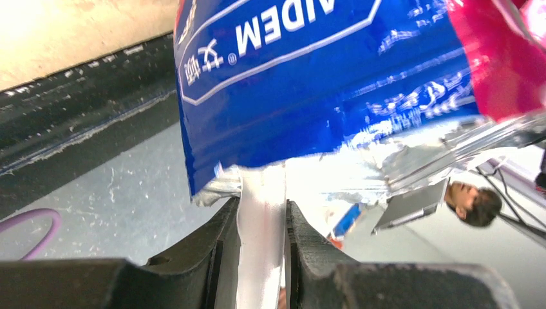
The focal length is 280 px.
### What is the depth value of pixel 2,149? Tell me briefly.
22.2 centimeters, roughly.

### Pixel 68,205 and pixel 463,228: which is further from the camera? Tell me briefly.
Looks like pixel 463,228.

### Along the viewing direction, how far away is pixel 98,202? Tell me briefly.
The depth is 33.2 centimeters.

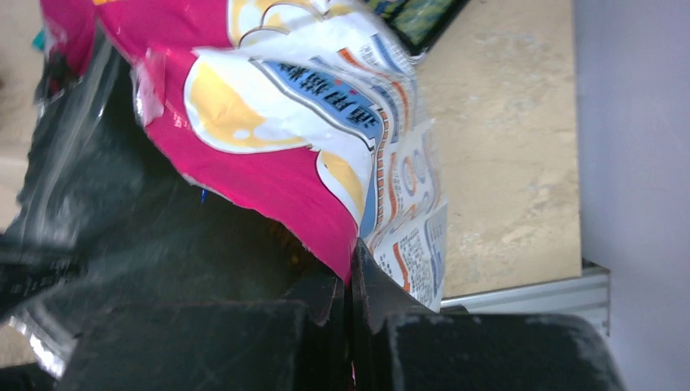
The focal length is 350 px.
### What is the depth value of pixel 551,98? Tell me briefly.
44.0 centimeters, roughly.

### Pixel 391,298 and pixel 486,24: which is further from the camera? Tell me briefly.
Looks like pixel 486,24.

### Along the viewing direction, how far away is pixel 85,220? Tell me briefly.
The depth is 16.3 centimeters.

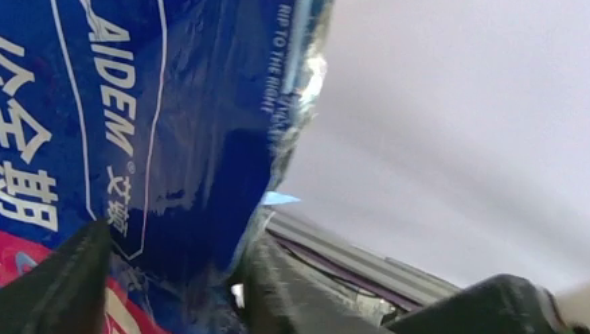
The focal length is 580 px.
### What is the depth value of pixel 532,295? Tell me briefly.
18.2 centimeters, roughly.

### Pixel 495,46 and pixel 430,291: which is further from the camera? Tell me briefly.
Looks like pixel 430,291.

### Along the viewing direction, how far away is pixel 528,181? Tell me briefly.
The depth is 62.5 centimeters.

